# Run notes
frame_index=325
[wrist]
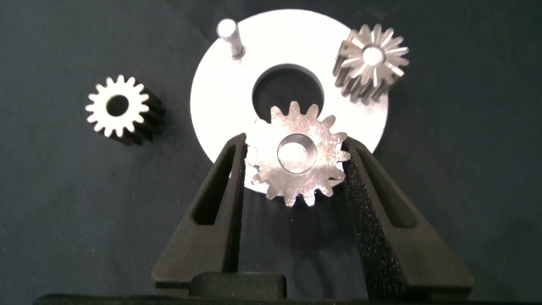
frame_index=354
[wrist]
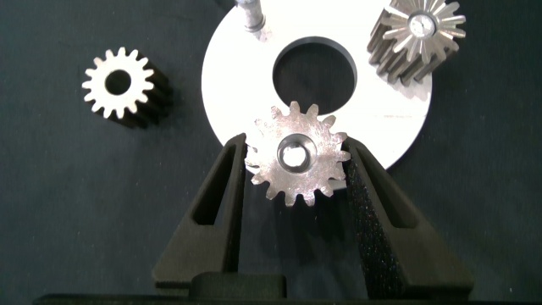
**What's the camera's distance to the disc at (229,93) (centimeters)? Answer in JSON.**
{"answer_cm": 16.7}

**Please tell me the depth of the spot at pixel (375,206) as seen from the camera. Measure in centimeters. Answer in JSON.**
{"answer_cm": 8.4}

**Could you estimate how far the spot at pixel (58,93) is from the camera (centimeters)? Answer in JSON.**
{"answer_cm": 18.1}

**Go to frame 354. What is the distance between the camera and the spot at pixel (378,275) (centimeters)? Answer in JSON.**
{"answer_cm": 8.2}

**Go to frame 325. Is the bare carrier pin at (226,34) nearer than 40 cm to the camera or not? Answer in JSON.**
{"answer": true}

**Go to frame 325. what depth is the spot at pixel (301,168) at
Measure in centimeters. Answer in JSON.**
{"answer_cm": 11.5}

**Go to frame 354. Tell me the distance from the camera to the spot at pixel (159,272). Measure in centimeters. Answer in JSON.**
{"answer_cm": 6.6}

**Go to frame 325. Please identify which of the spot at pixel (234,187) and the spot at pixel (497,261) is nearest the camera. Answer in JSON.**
{"answer": "spot at pixel (234,187)"}

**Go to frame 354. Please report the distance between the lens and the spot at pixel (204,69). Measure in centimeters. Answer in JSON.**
{"answer_cm": 16.9}

